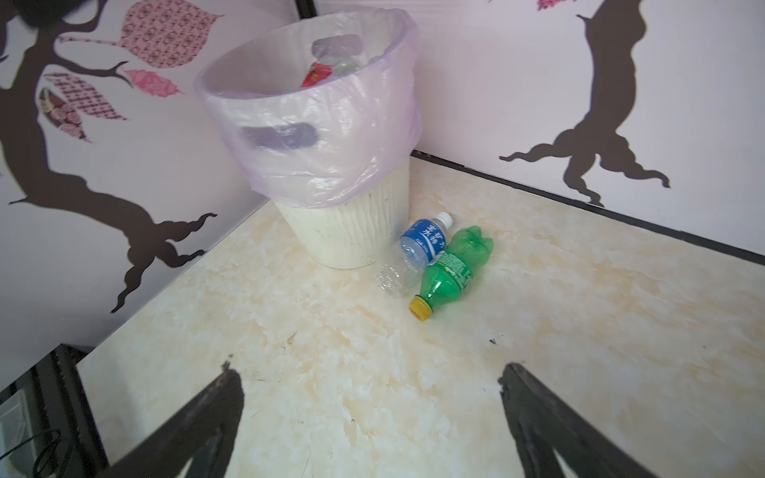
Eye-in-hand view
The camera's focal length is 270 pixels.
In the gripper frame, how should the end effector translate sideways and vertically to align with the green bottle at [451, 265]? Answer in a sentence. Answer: It's 11.7 cm right and 12.8 cm down in the gripper's frame.
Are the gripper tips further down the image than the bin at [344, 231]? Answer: Yes.
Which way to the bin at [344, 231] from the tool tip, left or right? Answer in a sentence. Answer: To line up with the bin at [344, 231], the gripper must shift left.
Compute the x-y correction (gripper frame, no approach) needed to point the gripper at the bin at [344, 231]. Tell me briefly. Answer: The gripper should go 3.5 cm left and 9.5 cm down.
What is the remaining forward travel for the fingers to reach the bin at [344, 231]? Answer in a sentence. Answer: The remaining forward travel before the fingers are even with the bin at [344, 231] is 28.9 cm.
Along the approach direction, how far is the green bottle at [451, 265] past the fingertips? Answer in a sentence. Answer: For the fingertips to be even with the green bottle at [451, 265], the arm must advance 25.3 cm.
